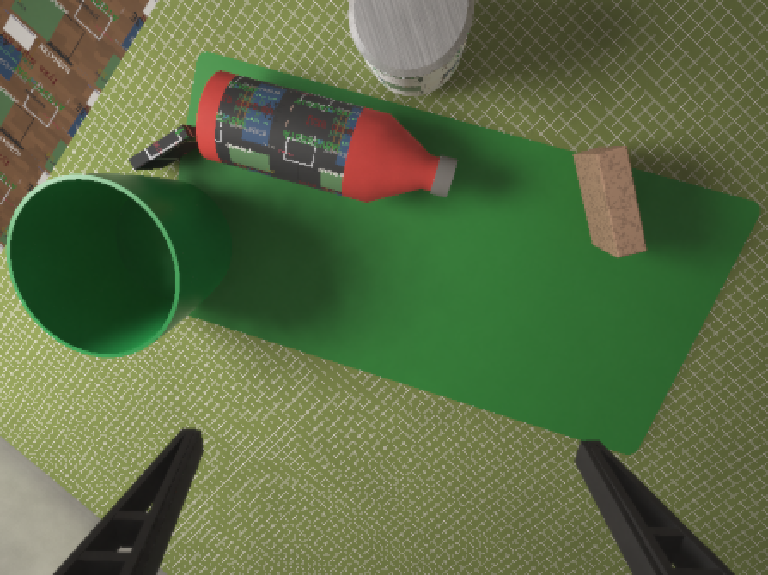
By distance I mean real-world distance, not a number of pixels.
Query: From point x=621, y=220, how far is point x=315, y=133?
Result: 22.4 cm
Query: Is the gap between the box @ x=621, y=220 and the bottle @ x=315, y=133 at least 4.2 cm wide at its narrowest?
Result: Yep
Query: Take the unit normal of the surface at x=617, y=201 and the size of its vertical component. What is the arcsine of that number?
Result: 89 deg
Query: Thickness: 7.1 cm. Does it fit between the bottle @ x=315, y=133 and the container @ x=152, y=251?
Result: Nope
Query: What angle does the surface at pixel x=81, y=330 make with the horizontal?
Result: 88 deg
